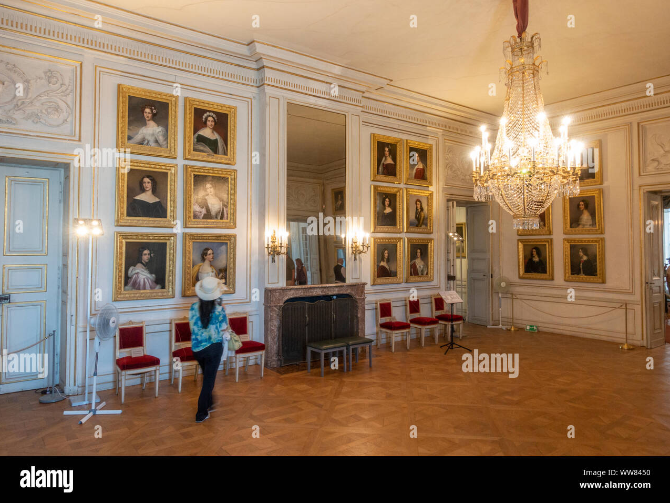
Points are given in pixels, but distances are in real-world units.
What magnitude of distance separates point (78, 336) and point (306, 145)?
4.51m

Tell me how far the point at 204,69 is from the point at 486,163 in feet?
14.6

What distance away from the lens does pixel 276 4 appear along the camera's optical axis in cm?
570

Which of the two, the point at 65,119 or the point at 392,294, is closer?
the point at 65,119

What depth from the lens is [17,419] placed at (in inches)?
190

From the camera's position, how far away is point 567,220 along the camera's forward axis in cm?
971

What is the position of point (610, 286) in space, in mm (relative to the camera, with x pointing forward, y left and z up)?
(9114, -5746, -728)

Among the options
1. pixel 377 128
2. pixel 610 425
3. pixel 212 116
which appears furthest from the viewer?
pixel 377 128

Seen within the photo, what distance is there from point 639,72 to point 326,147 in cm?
582

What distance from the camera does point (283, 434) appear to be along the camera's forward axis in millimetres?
4434

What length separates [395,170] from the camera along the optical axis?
29.9ft

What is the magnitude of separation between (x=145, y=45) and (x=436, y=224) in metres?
6.60

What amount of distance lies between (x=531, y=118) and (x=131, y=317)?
234 inches

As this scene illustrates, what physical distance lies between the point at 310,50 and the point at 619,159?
6660 millimetres

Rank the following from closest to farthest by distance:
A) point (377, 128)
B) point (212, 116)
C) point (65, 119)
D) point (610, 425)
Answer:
point (610, 425) → point (65, 119) → point (212, 116) → point (377, 128)

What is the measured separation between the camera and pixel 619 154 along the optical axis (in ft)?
29.5

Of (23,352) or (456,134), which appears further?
(456,134)

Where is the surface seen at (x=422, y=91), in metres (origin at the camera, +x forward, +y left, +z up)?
(8.83, -1.77, 3.23)

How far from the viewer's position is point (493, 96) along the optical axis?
9.10 m

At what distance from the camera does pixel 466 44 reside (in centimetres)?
682

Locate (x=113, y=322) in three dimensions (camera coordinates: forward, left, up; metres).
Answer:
(5.13, 2.60, -0.83)

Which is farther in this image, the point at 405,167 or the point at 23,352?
the point at 405,167

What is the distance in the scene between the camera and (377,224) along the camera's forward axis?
347 inches
